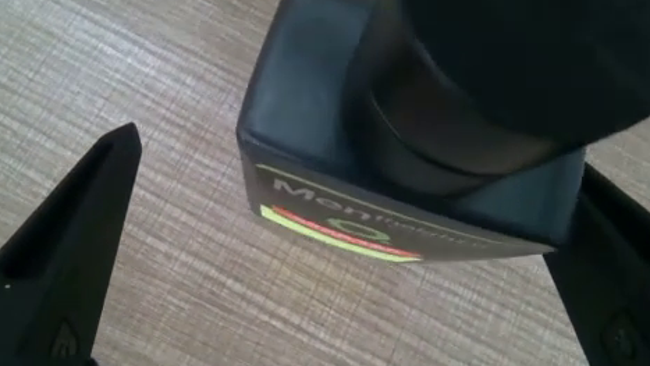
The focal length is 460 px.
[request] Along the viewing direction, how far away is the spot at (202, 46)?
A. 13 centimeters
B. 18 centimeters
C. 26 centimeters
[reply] B. 18 centimeters
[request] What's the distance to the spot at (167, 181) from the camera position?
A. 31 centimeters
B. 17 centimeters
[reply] B. 17 centimeters
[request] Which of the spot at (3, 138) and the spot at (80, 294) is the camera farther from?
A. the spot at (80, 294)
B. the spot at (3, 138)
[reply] B. the spot at (3, 138)
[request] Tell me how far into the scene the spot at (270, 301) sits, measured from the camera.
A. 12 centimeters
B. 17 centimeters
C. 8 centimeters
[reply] B. 17 centimeters
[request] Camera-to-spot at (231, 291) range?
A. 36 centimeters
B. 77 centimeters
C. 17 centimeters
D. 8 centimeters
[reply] C. 17 centimeters
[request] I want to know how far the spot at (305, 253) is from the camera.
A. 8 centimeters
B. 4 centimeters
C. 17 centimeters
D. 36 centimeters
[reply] C. 17 centimeters
